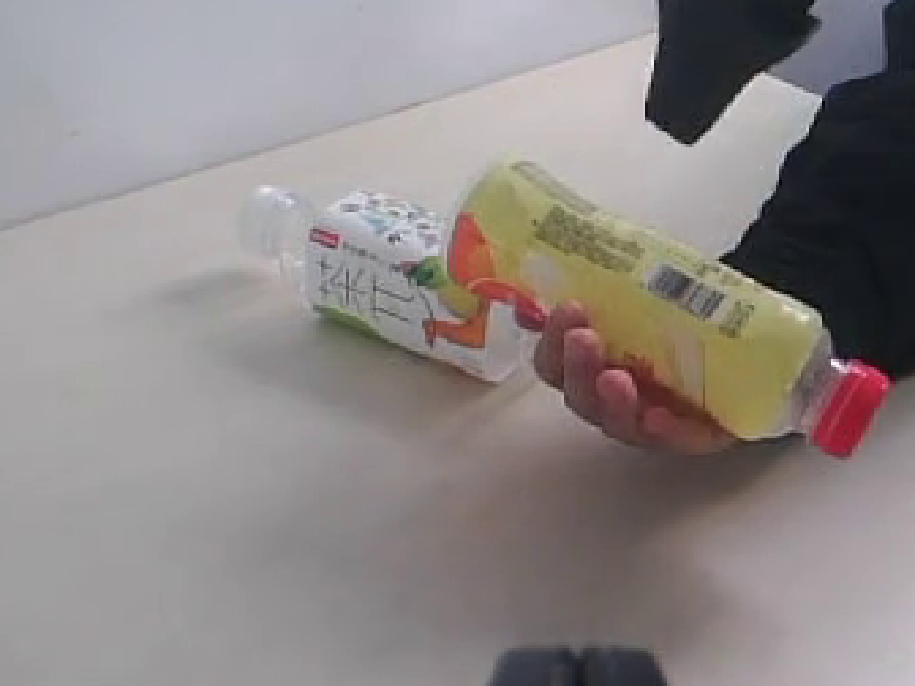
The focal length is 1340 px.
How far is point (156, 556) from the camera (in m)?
0.546
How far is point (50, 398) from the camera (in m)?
0.625
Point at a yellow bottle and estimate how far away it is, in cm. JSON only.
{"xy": [747, 355], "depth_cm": 46.8}
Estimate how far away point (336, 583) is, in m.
0.543
